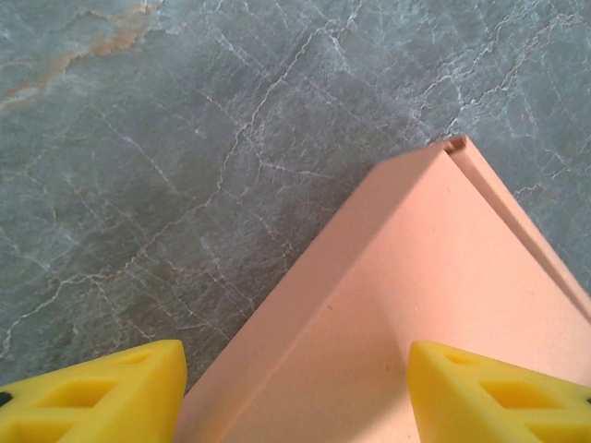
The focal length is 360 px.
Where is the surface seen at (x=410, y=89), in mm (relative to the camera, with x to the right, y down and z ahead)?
(49, -54, 148)

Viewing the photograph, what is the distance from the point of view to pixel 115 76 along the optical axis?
0.106 metres

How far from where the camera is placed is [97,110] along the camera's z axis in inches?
4.12

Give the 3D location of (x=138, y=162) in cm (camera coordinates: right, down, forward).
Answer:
(-4.6, -1.8, 10.9)

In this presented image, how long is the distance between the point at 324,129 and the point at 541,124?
0.405ft

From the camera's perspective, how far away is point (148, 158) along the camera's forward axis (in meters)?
0.110

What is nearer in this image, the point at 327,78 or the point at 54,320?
the point at 54,320

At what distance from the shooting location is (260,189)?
12.4 centimetres

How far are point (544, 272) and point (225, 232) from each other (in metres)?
0.104

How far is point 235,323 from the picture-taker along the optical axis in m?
0.121

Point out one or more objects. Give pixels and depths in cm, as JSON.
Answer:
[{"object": "box", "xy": [416, 277], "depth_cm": 9.9}]

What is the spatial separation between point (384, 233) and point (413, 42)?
9.6 cm

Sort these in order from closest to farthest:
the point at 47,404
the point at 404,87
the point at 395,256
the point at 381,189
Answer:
1. the point at 47,404
2. the point at 395,256
3. the point at 381,189
4. the point at 404,87

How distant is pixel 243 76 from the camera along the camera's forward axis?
0.397 ft

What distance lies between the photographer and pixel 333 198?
0.443 feet

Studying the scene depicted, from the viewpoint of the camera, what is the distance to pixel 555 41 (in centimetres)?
18.3

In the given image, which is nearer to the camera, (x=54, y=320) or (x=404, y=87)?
(x=54, y=320)

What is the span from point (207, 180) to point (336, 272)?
0.052 m
